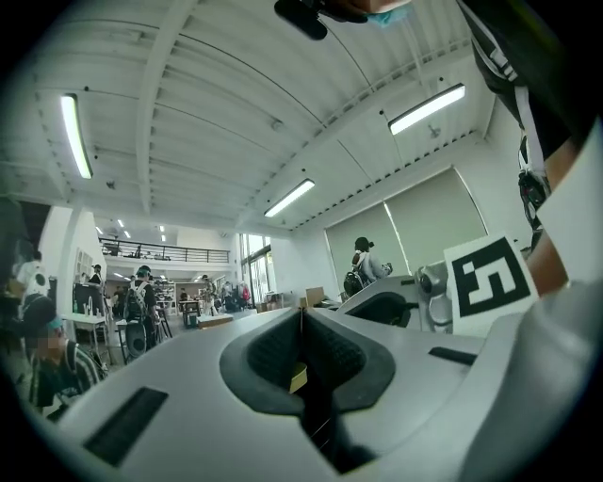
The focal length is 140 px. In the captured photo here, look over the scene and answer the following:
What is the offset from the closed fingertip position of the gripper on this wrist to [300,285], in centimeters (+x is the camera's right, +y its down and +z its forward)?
(-7.1, 143.3, 430.9)

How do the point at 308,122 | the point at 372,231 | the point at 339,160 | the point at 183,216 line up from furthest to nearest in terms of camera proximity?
the point at 372,231, the point at 183,216, the point at 339,160, the point at 308,122

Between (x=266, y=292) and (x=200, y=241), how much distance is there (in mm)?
2920

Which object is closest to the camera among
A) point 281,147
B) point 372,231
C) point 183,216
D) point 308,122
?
point 308,122

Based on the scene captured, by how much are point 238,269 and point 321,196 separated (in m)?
3.828

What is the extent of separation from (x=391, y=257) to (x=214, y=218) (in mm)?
4317

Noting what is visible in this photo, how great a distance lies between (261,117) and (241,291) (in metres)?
4.957

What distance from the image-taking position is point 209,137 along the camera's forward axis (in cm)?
140.9

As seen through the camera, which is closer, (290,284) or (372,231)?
(372,231)

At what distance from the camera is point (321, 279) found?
156.34 inches

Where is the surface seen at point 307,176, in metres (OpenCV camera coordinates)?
(0.103, -1.174, 2.537)

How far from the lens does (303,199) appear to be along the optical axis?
10.625 feet

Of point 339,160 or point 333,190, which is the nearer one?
point 339,160

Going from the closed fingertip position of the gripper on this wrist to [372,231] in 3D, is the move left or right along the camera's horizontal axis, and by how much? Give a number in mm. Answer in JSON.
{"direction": "right", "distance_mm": 1750}

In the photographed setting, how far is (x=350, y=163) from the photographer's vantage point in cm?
235.5

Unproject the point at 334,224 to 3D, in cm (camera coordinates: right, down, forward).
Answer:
(90.1, -41.6, 396.0)

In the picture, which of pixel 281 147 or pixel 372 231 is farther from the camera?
pixel 372 231

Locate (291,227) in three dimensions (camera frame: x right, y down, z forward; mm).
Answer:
(-342, -389, 4635)

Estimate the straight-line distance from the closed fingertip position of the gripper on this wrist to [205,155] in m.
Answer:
2.401

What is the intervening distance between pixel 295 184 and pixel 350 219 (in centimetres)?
185.4

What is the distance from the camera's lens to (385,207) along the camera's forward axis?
315.6cm

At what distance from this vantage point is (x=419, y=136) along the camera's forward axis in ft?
5.946

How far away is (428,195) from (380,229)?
138.8 cm

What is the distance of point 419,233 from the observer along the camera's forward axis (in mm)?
2667

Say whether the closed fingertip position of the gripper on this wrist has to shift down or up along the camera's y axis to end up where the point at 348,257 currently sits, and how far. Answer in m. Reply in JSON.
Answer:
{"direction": "down", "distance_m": 0.437}

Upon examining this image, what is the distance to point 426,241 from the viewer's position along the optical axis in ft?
8.428

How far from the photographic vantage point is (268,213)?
274.7 centimetres
